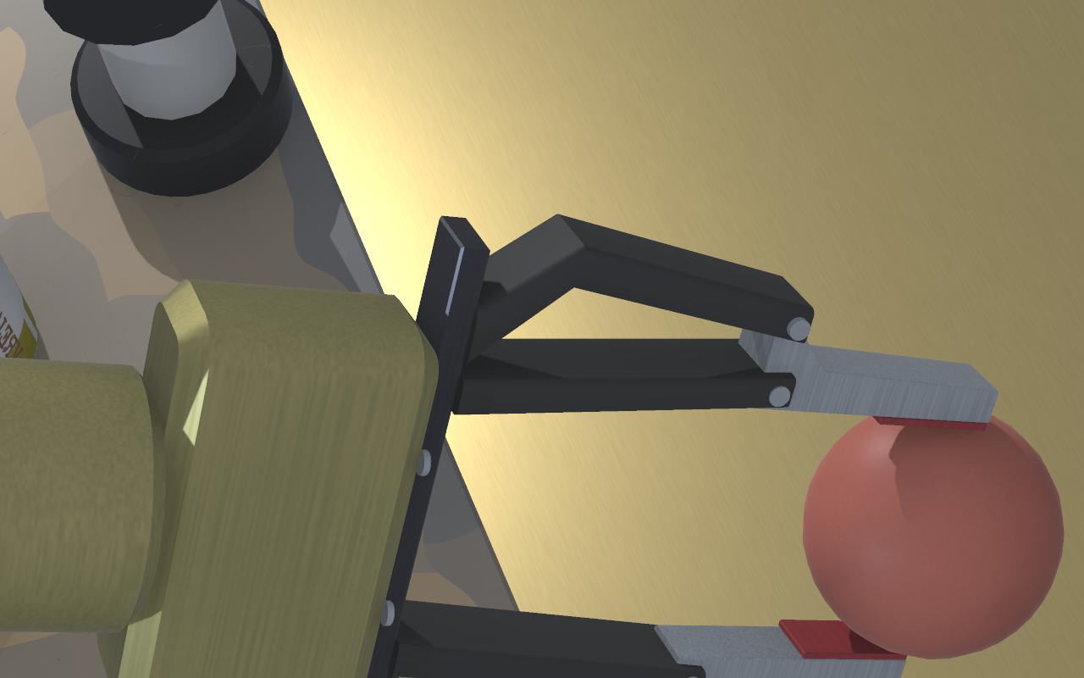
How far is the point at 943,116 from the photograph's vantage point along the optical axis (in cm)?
190.9

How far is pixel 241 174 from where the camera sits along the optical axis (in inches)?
39.82

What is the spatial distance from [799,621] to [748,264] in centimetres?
134.5

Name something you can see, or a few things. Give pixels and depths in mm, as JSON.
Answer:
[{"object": "ball", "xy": [932, 535], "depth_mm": 485}]

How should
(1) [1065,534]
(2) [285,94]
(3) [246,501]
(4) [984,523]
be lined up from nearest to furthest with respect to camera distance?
(3) [246,501]
(4) [984,523]
(2) [285,94]
(1) [1065,534]

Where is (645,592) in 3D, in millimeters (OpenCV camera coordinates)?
(77, 188, 1727)

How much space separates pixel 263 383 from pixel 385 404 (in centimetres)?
2.4

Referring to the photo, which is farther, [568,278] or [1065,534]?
[1065,534]

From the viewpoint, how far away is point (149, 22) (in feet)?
3.007

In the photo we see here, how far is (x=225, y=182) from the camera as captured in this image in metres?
1.010

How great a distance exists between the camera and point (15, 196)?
102.3 centimetres

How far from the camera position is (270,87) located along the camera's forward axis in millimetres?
1000

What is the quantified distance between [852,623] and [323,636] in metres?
0.122

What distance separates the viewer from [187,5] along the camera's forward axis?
91.3 cm

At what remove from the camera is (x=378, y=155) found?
6.328ft

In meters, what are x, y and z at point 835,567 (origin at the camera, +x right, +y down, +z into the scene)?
(0.063, 0.049, 0.498)

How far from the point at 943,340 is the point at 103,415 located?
1.445 meters

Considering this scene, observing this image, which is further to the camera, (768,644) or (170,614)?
(768,644)
